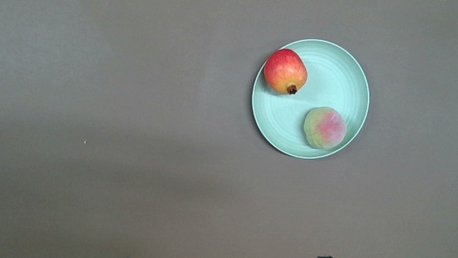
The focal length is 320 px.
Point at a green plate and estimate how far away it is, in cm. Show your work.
Pixel: (336, 84)
Endpoints: (266, 139), (355, 59)
Apparent size = sqrt((355 - 266)**2 + (139 - 59)**2) = 120 px
Physical size ~ 22.8 cm
Depth = focal length * physical size / apparent size = 320 * 22.8 / 120 = 60.8 cm
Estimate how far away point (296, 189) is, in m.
0.64
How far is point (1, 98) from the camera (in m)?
0.60
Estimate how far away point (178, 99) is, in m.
0.61
